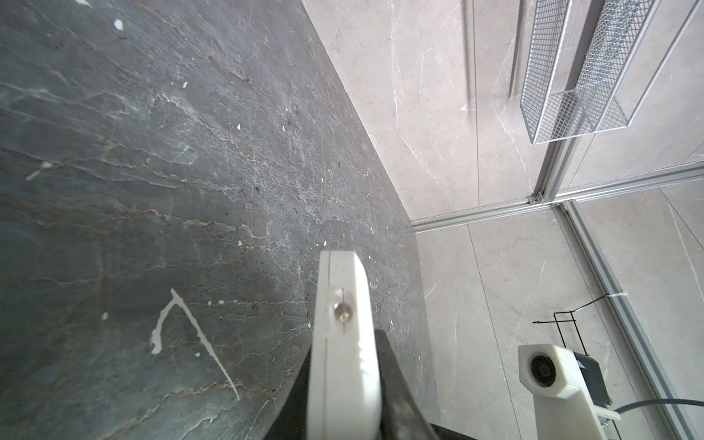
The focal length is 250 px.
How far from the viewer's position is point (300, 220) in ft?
0.749

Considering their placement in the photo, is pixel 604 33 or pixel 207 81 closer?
pixel 207 81

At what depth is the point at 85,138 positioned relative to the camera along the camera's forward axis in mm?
99

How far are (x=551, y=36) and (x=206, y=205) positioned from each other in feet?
1.716

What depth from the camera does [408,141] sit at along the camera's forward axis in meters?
0.592

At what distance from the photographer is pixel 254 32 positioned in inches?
8.64

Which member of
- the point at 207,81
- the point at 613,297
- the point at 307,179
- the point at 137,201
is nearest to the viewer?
the point at 137,201

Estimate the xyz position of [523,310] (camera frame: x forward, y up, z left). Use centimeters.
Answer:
(71.6, -27.7, -49.9)

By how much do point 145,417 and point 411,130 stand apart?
570 mm

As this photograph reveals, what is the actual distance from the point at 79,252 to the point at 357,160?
362mm

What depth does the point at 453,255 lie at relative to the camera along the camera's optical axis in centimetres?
86.3

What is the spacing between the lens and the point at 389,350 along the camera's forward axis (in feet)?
0.248

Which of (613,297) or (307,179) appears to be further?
(613,297)

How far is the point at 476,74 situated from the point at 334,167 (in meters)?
0.339

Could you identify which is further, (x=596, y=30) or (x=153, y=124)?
(x=596, y=30)

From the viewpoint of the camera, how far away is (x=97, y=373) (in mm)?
89

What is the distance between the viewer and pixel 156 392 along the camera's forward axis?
0.340ft

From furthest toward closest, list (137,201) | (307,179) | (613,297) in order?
(613,297) → (307,179) → (137,201)

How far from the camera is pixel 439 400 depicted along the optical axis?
2.304 feet

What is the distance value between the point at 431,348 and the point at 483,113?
59.6 cm

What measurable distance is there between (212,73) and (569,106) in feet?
1.841

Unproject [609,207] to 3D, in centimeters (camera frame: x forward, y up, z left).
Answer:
(72.9, 0.2, -76.7)

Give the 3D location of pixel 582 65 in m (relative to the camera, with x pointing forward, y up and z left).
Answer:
(0.424, 0.231, -0.399)
